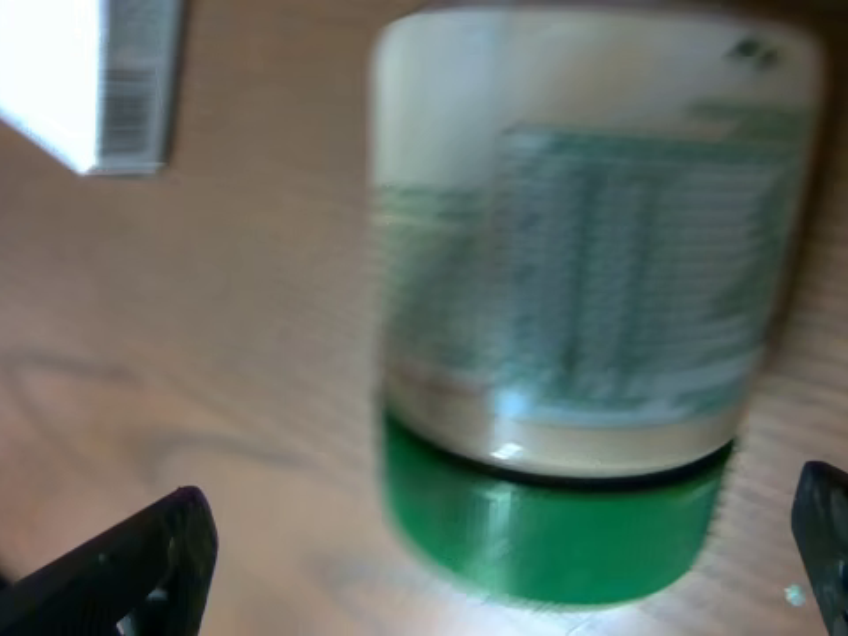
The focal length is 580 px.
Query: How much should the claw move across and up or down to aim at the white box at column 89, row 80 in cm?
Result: 11.0 centimetres left, 6.5 centimetres up
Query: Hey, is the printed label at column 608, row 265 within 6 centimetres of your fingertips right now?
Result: yep
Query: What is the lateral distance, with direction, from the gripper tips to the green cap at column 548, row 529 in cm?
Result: 0.9 centimetres right
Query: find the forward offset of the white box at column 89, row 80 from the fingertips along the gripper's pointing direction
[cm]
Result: ~9.6 centimetres
